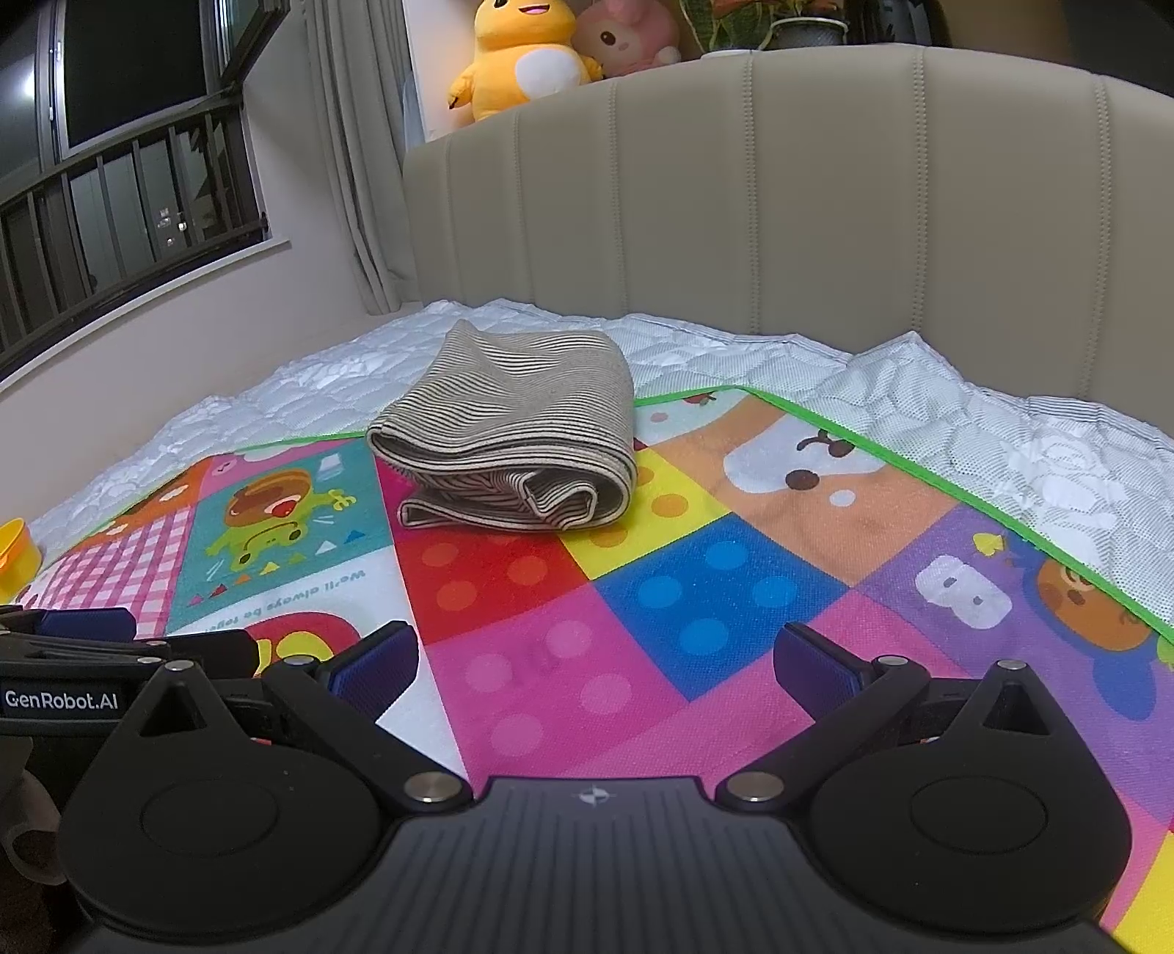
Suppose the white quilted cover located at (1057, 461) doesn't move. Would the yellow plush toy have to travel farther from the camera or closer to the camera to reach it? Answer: closer
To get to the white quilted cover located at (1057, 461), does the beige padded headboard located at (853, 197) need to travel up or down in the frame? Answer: down
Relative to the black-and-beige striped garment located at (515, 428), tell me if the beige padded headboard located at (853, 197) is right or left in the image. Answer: right
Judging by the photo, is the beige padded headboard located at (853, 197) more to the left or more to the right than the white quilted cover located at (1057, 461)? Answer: left
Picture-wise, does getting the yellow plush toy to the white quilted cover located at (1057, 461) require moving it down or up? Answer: down
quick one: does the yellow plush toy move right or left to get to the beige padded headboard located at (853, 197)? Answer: right
